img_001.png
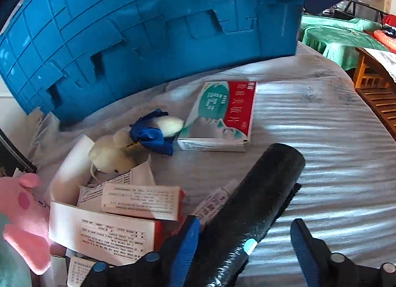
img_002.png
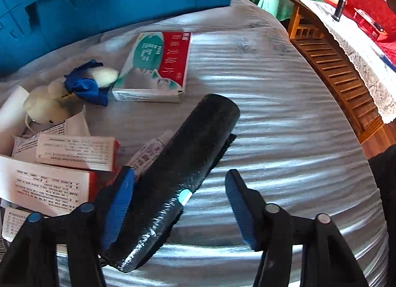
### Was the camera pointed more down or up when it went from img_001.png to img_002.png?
Down

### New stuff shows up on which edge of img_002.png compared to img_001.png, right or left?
Right

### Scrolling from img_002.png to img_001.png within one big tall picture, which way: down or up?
Up

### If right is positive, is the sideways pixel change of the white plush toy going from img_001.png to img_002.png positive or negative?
Negative

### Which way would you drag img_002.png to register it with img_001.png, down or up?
Down

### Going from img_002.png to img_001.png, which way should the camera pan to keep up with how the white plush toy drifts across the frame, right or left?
Right

